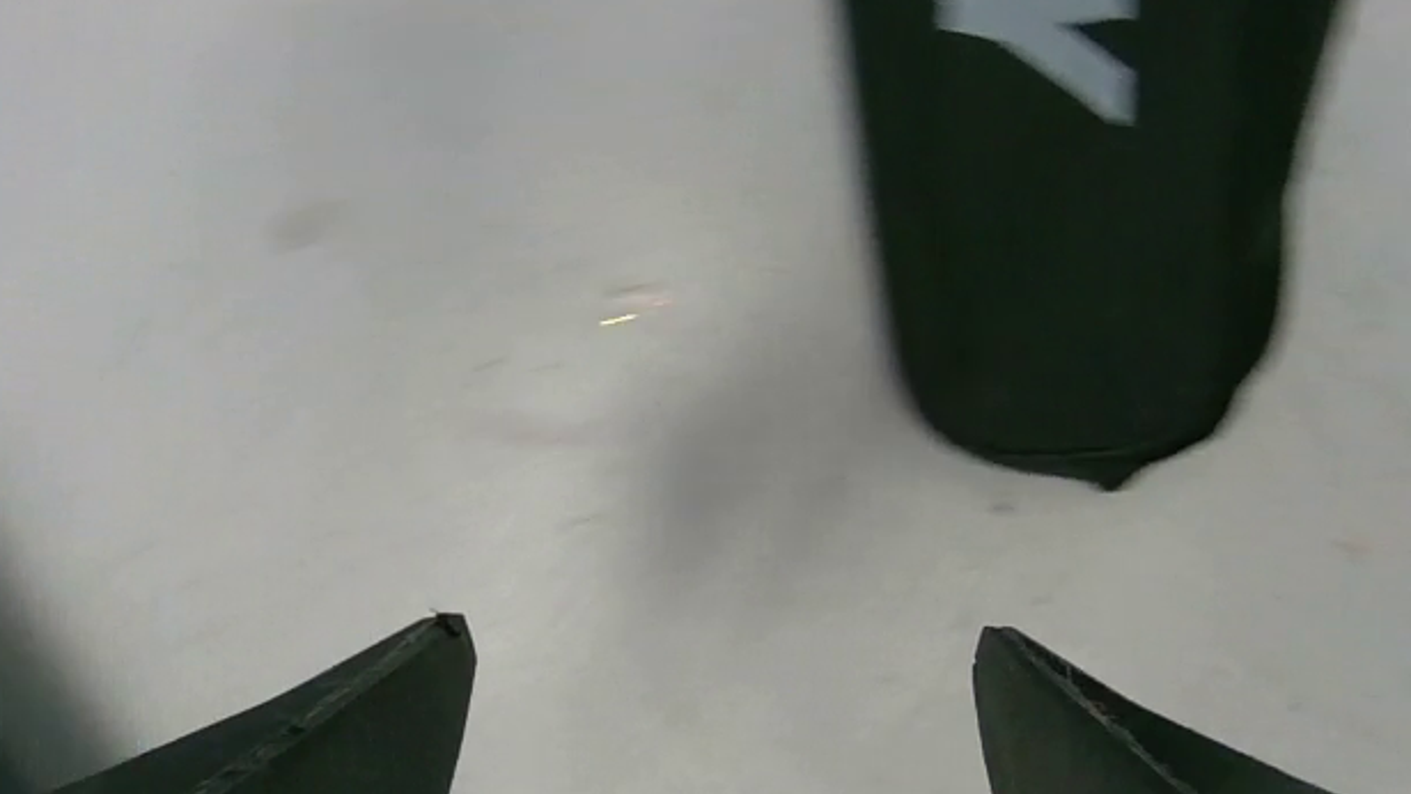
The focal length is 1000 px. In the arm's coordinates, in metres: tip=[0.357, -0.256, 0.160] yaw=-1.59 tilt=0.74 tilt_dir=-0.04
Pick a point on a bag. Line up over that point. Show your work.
Bag: pixel (1081, 95)
Where the gripper would land: (729, 511)
Offset right in the image ~ 0.102 m
Offset up in the image ~ 0.122 m
Image right, in the arm's axes = (cos(yaw), sin(yaw)) = (cos(-1.59), sin(-1.59)) = (-0.019, -1.000)
Image up, in the arm's axes = (-sin(yaw), cos(yaw)) = (1.000, -0.019)
Move = offset right * image right + offset up * image up = 0.102 * (-0.019, -1.000) + 0.122 * (1.000, -0.019) = (0.120, -0.104) m
Goal = tip + move = (0.357, -0.256) + (0.120, -0.104) = (0.477, -0.360) m
Distance to move = sqrt(0.120**2 + (-0.104)**2) = 0.159 m
Lined up already (within 0.02 m)? 0.159 >= 0.02, so no
